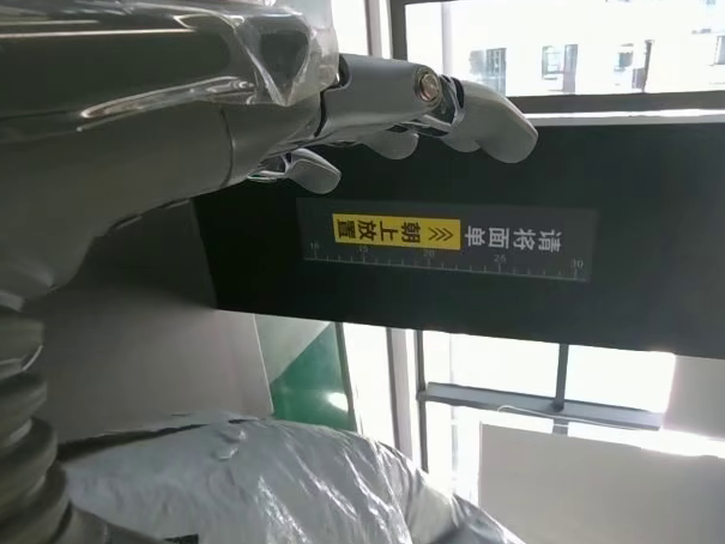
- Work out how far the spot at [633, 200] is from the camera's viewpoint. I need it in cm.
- 29.8 cm, roughly.
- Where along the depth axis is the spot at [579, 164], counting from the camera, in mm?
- Around 302 mm.
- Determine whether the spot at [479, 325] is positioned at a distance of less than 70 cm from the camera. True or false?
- true
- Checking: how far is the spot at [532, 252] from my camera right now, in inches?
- The depth is 13.2 in.
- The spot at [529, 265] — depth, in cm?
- 34.1 cm, roughly.
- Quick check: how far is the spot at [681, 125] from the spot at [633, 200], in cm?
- ~4.8 cm
